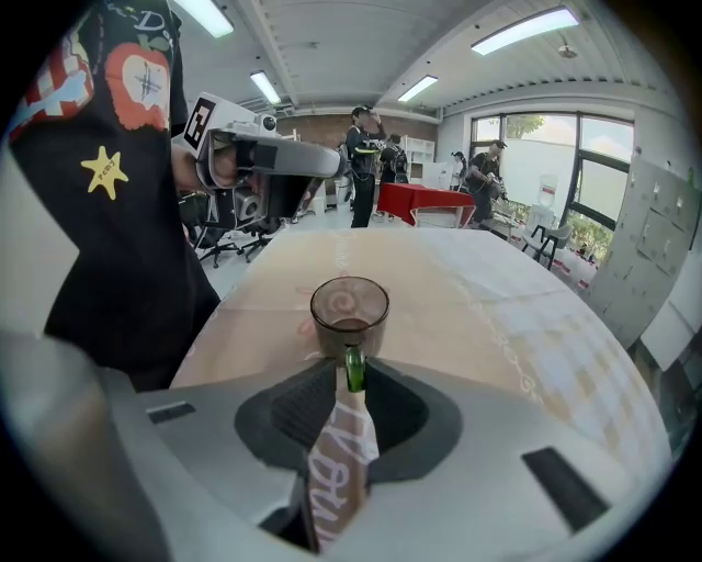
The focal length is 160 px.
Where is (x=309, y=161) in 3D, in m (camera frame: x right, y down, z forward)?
(-0.032, -0.096, 0.119)

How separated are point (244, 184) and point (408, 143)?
198.43 inches

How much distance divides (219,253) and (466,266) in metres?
3.005

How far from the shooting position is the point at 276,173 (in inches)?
4.91

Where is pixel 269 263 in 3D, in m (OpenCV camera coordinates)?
(-0.138, -0.025, 0.270)

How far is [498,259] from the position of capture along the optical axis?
0.856 feet

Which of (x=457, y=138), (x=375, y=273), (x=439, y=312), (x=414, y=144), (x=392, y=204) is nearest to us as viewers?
(x=439, y=312)

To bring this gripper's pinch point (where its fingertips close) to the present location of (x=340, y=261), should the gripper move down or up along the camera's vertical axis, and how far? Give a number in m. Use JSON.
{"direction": "up", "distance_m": 0.080}

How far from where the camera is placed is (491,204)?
7.132 feet

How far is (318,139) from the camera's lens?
340.8cm

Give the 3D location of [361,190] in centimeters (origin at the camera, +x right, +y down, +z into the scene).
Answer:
(16.2, -115.3, 202.6)

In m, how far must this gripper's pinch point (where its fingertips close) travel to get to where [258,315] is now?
0.118

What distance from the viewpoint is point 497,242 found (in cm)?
33.5

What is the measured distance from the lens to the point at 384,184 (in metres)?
1.490

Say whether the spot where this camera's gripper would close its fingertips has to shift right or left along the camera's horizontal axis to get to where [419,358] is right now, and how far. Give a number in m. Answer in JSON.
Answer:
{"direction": "right", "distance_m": 0.067}

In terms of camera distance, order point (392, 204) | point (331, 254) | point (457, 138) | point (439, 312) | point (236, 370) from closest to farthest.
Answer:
point (236, 370) → point (439, 312) → point (331, 254) → point (392, 204) → point (457, 138)

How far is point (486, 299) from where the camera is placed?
0.586 feet

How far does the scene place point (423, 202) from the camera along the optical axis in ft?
3.965

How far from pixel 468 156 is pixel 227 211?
16.495 ft

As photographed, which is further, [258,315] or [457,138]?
[457,138]

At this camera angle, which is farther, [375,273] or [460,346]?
[375,273]

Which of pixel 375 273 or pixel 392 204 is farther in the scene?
pixel 392 204

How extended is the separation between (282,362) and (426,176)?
6.082 feet

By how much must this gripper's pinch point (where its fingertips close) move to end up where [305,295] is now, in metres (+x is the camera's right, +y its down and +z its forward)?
(-0.047, -0.031, 0.093)

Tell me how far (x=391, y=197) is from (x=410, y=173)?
3.527 metres

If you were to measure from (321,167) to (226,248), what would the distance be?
2859mm

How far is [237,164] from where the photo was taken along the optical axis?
127 mm
